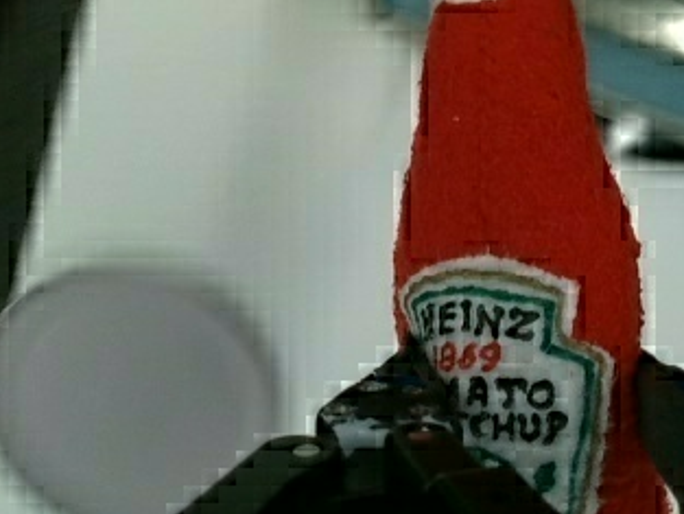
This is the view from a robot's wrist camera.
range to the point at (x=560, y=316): 14.4 cm
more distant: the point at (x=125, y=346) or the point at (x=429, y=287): The point at (x=125, y=346)
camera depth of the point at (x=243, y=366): 46.0 cm
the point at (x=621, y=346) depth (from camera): 14.6 cm
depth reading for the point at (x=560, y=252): 14.5 cm
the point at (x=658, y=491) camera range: 15.0 cm
